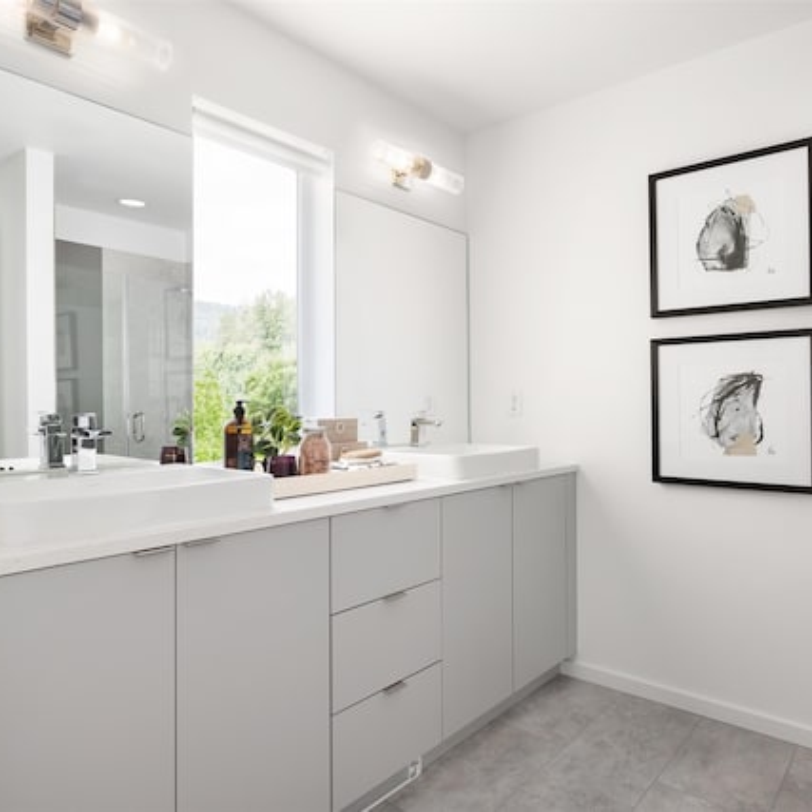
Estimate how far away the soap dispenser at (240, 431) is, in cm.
198.1
